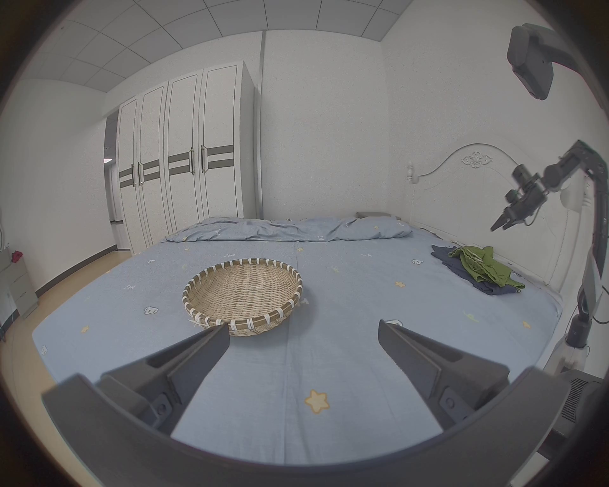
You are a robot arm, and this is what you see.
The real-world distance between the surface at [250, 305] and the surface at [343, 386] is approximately 29.0 centimeters.
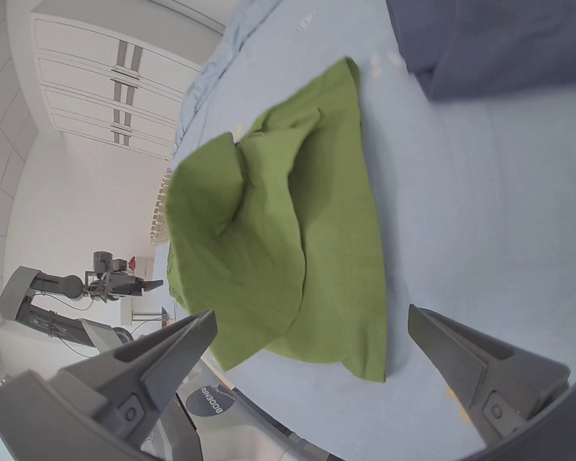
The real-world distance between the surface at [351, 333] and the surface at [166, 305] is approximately 75.1 centimeters.
